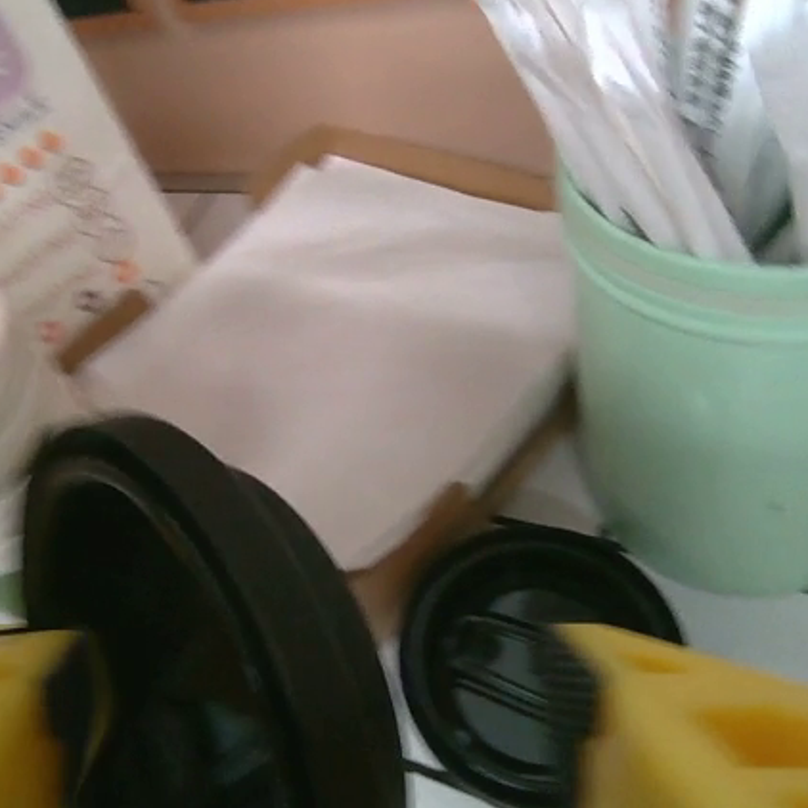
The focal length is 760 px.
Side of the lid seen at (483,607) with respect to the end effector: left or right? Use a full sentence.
Compared with the jaws, the lid seen at (483,607) is off to the right.
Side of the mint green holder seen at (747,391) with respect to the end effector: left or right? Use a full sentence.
Compared with the jaws, the mint green holder seen at (747,391) is off to the right.
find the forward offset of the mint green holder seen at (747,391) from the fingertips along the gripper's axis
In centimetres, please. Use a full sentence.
The approach depth from the fingertips to the mint green holder seen at (747,391) is about 10 centimetres.
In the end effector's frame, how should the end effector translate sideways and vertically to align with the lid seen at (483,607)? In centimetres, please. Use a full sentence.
The in-plane displacement from the gripper axis to the lid seen at (483,607) amounts to 6 centimetres right and 11 centimetres down.
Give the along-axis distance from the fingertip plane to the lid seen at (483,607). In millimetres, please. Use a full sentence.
Only counting the approach direction, the lid seen at (483,607) is forward of the fingertip plane by 132 millimetres.
